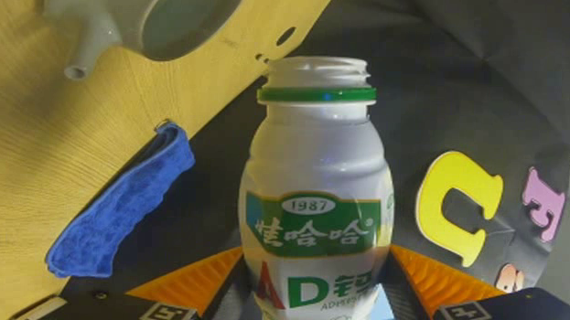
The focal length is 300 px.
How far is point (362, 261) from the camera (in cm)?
10.6
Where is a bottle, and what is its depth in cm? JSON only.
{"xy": [315, 184], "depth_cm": 9.5}
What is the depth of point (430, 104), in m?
0.682
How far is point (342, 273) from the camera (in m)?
0.106
